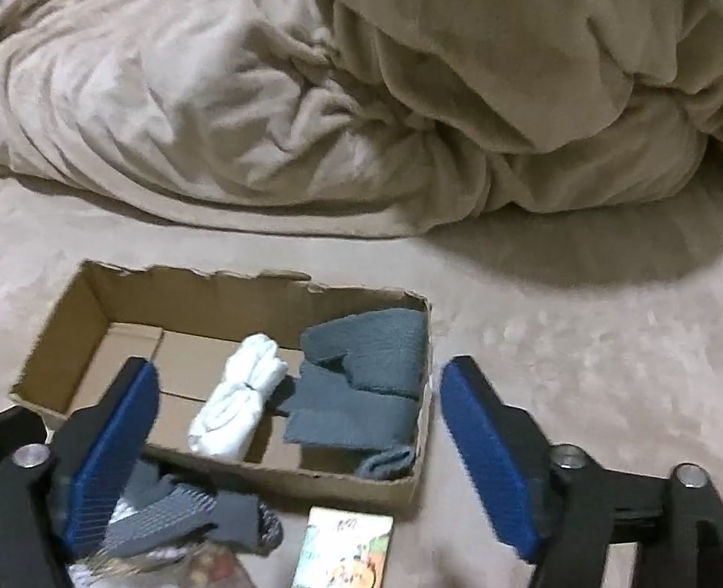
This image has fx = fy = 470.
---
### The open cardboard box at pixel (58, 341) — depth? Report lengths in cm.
About 27.7 cm

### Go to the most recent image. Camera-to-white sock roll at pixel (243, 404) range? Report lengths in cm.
About 27.0 cm

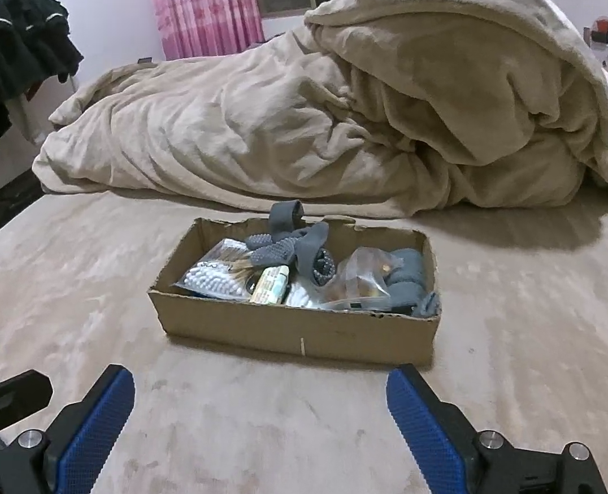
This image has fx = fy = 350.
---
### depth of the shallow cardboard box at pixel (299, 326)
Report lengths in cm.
About 27.3 cm

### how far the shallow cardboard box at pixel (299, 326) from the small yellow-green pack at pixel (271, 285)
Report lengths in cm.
About 5.5 cm

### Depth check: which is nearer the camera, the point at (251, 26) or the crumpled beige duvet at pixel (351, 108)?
The crumpled beige duvet at pixel (351, 108)

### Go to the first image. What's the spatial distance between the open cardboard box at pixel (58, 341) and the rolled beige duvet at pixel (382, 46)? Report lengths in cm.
About 33.0 cm

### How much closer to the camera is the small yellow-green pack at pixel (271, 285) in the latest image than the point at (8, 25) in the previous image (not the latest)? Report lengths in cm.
23.8 cm

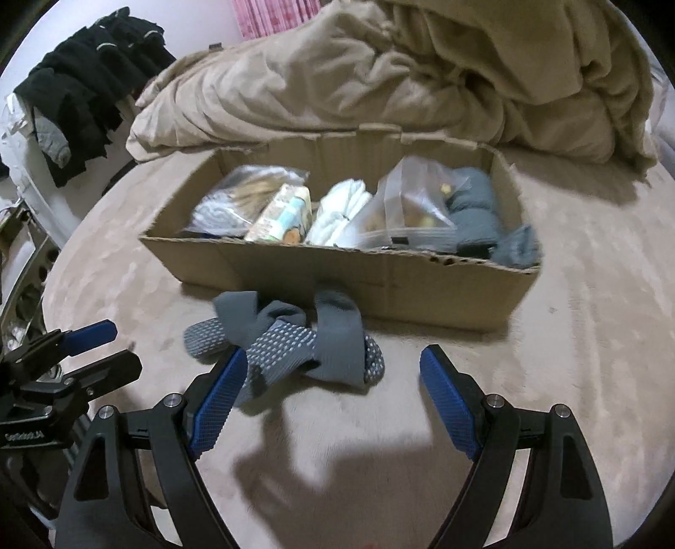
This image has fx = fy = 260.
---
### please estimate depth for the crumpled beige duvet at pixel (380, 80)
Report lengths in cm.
About 24.4 cm

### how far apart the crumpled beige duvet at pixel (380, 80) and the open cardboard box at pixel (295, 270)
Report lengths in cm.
About 27.0 cm

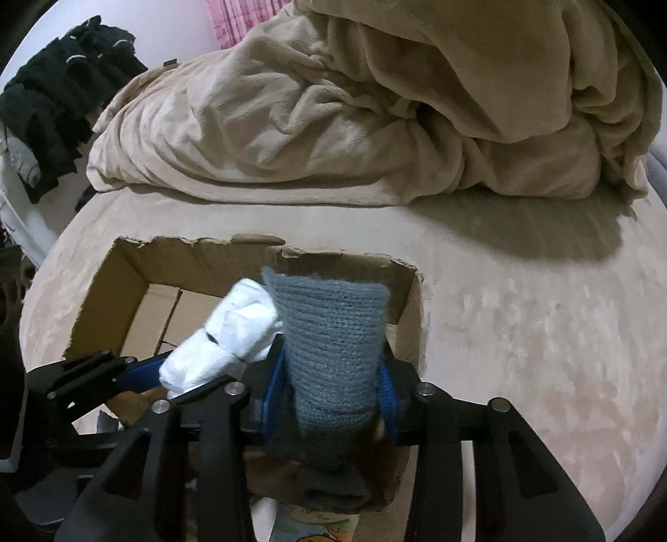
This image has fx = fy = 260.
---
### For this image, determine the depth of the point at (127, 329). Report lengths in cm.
About 19.1 cm

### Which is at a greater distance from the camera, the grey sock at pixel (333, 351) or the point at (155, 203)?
The point at (155, 203)

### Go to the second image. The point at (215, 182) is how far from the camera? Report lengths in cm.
About 53.1 cm

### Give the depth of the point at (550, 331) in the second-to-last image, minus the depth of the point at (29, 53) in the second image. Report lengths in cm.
-96.7 cm

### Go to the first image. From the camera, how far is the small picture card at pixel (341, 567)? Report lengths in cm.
About 21.5 cm

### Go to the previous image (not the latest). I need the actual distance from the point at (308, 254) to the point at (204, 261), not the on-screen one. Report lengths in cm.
About 7.7 cm

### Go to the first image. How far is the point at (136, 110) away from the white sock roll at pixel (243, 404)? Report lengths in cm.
About 32.2 cm

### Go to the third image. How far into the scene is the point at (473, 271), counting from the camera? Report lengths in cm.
About 9.7 cm

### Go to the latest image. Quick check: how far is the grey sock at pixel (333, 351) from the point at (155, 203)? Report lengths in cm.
About 41.6 cm

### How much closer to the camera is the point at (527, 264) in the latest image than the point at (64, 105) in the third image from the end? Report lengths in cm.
50.3 cm

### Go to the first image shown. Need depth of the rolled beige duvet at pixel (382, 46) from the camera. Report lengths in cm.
About 32.6 cm

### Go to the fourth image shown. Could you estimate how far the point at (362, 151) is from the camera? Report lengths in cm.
About 23.8 cm

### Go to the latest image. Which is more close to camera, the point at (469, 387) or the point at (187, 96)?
The point at (469, 387)

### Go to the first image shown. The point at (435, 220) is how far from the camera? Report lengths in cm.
About 41.3 cm

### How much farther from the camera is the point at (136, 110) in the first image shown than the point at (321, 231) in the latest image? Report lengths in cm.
15.2 cm

